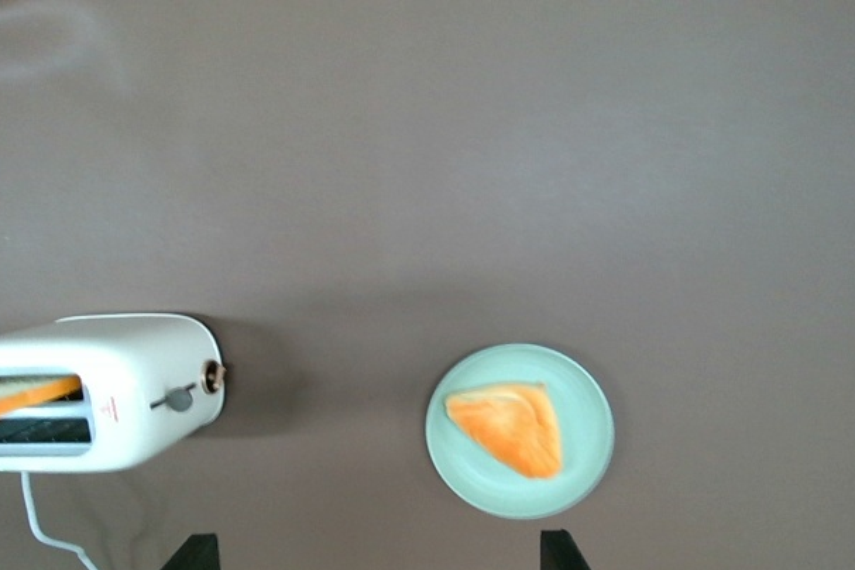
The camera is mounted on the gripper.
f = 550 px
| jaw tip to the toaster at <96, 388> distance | 17 in |
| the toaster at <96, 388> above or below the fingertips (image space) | above |
